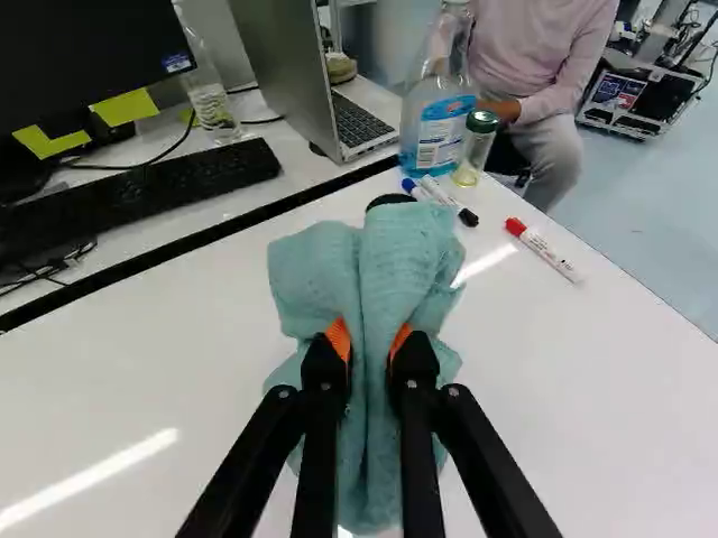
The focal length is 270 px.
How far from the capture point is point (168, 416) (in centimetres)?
26.0

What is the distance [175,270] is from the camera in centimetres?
35.9

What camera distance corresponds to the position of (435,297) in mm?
150

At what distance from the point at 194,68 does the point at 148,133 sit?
10.13 inches

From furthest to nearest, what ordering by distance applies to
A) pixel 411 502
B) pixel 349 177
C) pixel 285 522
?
pixel 349 177, pixel 285 522, pixel 411 502

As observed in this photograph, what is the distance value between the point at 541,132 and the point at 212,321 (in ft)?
3.84

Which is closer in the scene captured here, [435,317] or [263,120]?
[435,317]

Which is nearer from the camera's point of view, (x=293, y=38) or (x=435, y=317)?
(x=435, y=317)

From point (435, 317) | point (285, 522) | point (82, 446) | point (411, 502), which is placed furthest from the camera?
point (82, 446)

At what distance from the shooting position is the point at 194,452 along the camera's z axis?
242 mm

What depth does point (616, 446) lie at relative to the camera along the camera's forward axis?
239 mm

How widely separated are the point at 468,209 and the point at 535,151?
850mm

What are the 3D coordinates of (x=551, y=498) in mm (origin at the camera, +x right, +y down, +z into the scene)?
(154, 186, 220)

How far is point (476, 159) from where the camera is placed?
41.0 cm

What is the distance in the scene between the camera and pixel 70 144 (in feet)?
1.29

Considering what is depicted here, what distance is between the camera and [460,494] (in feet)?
0.73

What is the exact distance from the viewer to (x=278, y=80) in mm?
474

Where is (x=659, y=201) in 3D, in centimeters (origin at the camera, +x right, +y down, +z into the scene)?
(171.6, -46.0, 154.0)

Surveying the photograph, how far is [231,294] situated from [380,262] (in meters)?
0.27

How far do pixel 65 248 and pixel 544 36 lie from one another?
4.169 ft

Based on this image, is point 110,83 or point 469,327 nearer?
point 469,327

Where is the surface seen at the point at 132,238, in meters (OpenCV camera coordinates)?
(-0.348, -0.060, 0.389)
